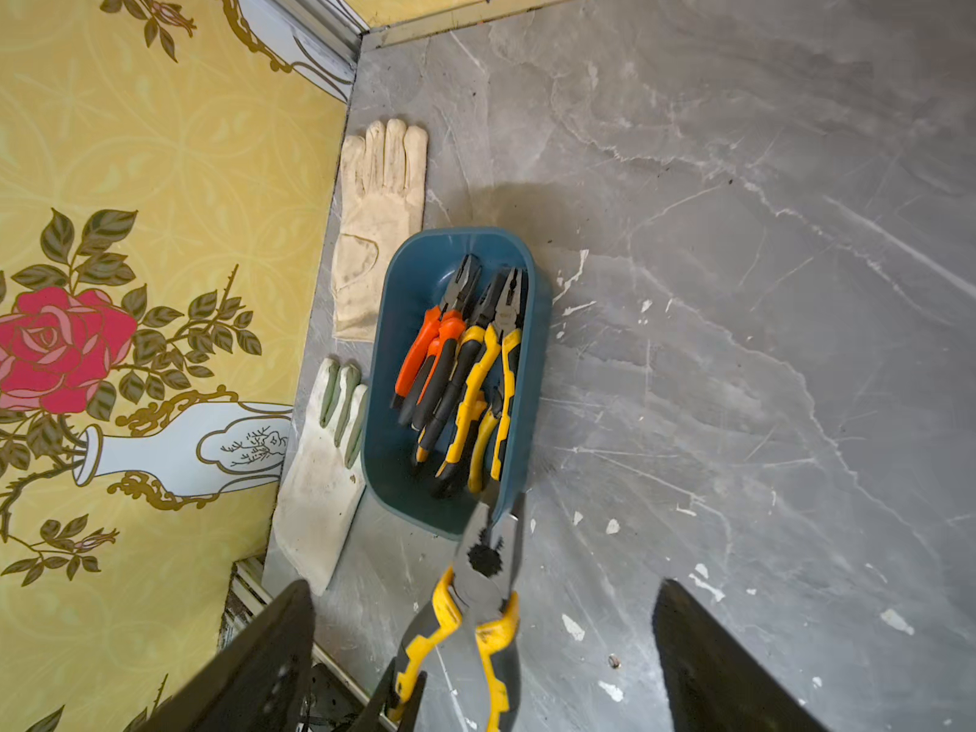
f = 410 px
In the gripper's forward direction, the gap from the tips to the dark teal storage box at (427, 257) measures 12.6 inches.
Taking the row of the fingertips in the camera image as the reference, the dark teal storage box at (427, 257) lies above it.
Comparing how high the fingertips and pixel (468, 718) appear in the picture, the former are higher.
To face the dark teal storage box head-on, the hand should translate 1.8 inches left and 0.1 inches up.
